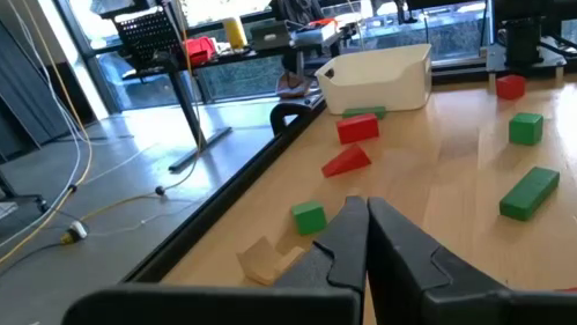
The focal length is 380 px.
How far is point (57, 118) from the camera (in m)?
4.41
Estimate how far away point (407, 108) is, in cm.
65.7
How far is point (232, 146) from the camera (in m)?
3.23
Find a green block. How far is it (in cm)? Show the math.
Position in the image: (309, 216)
Endpoints: (305, 202), (313, 232)
Apparent span = sqrt((313 - 305)^2 + (232 - 202)^2) = 31 px
True span: about 3.3 cm
Distance = focal length * true span / apparent span = 380 * 3.3 / 31 = 40.5 cm
